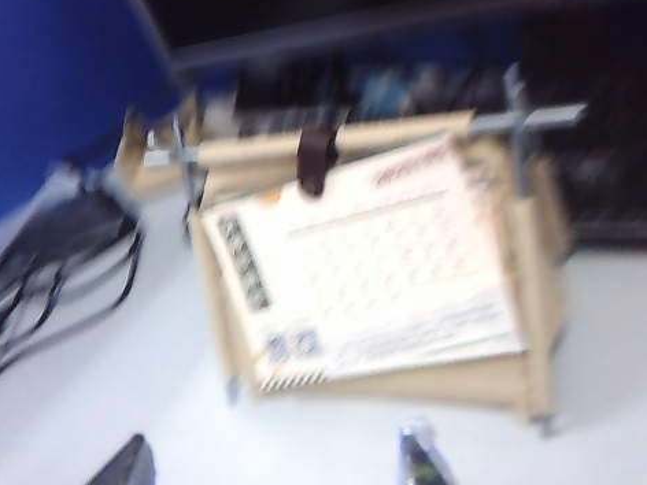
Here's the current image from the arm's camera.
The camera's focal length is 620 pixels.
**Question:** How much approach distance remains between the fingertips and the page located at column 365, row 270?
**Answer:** Looks like 7.8 inches.

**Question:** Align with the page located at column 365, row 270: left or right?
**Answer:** Hmm, right.

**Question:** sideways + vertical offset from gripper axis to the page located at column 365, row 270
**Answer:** Go 0.9 inches right and 4.9 inches down.

